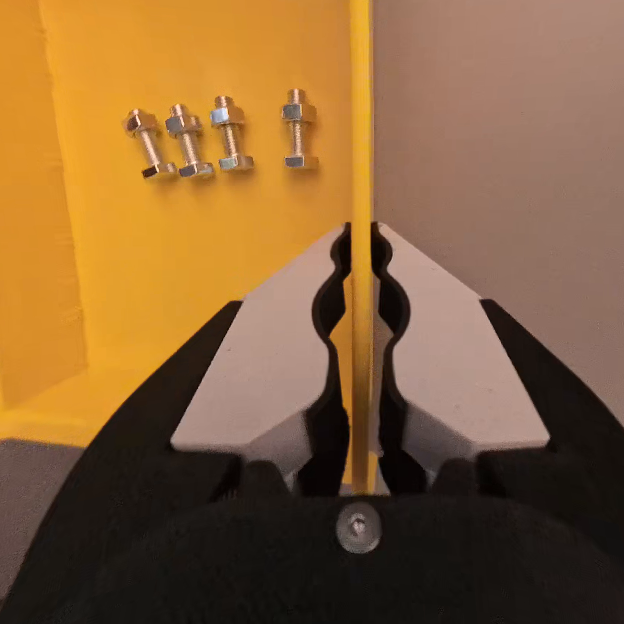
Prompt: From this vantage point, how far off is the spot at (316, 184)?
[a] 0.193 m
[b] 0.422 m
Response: a

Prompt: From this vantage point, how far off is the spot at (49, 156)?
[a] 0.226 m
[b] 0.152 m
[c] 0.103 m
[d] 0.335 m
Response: a

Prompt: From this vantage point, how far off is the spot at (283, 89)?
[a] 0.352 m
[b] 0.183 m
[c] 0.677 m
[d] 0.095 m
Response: b

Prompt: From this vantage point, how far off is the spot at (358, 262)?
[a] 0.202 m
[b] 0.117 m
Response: b

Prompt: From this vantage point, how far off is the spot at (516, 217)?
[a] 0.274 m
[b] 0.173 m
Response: b

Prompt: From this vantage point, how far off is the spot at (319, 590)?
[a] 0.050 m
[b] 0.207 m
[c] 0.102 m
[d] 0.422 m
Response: a

